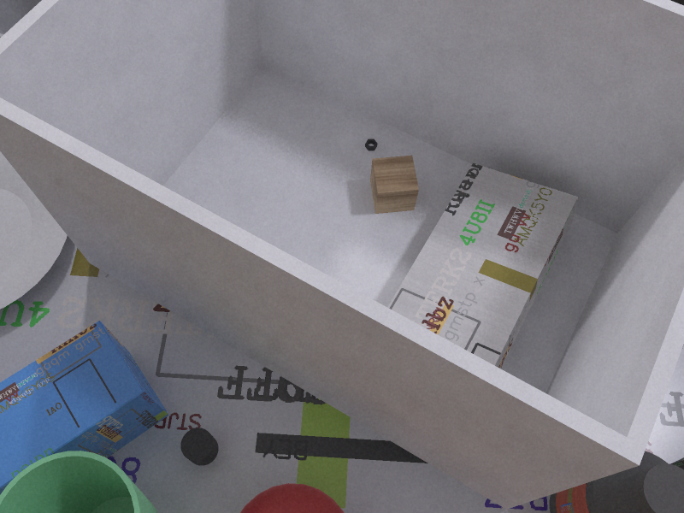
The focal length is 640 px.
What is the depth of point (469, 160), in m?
0.58
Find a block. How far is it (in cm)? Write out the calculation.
Pixel: (393, 184)
Endpoints: (392, 157), (396, 211)
Size in pixels = sqrt((396 - 392)**2 + (211 - 157)**2) = 54 px
Physical size ~ 4.6 cm
Distance from the camera = focal length * physical size / size in pixels = 640 * 4.6 / 54 = 54.5 cm
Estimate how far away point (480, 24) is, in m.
0.45
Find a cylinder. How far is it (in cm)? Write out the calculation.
Pixel: (199, 446)
Endpoints: (186, 433), (212, 460)
Size in pixels = sqrt((212 - 186)**2 + (460 - 433)**2) = 37 px
Physical size ~ 2.7 cm
Distance from the camera = focal length * physical size / size in pixels = 640 * 2.7 / 37 = 46.7 cm
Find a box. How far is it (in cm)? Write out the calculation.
Pixel: (486, 262)
Endpoints: (434, 230), (541, 283)
Size in pixels = sqrt((541 - 434)**2 + (283 - 230)**2) = 119 px
Physical size ~ 9.2 cm
Distance from the camera = focal length * physical size / size in pixels = 640 * 9.2 / 119 = 49.5 cm
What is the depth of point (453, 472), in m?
0.45
